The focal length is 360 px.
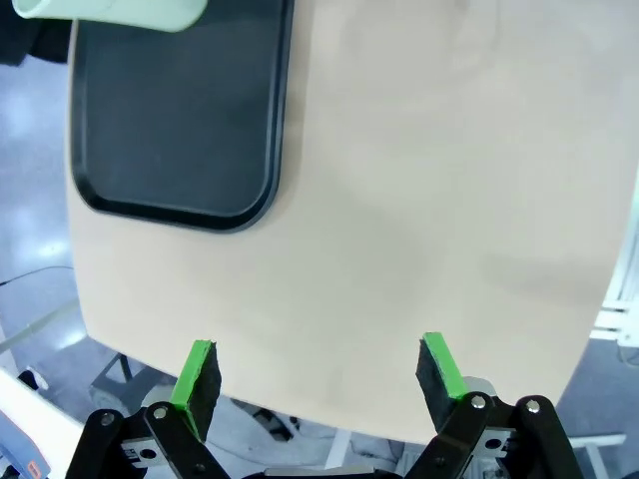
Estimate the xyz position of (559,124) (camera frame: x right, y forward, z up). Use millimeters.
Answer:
(186, 225, 94)

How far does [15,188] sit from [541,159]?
2538mm

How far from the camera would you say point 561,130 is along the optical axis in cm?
22.6

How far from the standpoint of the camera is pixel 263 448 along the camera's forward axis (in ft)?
5.30

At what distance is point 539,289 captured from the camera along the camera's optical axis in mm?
266

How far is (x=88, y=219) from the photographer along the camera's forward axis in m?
0.38

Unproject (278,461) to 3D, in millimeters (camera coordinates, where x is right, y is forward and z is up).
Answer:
(-209, 1621, -1107)

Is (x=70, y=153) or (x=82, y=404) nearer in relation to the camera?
(x=70, y=153)

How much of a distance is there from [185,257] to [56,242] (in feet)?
6.14

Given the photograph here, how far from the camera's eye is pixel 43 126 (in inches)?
57.57

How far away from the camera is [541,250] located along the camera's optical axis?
0.26m

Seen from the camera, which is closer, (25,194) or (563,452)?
(563,452)

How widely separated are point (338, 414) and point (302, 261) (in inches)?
6.87

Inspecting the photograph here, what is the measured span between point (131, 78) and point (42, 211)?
6.308ft

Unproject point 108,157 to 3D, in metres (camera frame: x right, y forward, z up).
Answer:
(-0.226, 0.335, 0.095)

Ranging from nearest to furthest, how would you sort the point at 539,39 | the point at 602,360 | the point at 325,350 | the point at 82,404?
the point at 539,39, the point at 325,350, the point at 602,360, the point at 82,404

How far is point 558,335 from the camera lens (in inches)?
10.67

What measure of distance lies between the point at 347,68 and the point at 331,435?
156.8 centimetres

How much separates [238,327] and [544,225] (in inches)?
11.82

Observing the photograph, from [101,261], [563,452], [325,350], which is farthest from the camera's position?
[101,261]

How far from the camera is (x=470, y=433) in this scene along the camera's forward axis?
8.1 cm

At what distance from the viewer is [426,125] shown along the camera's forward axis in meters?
0.26
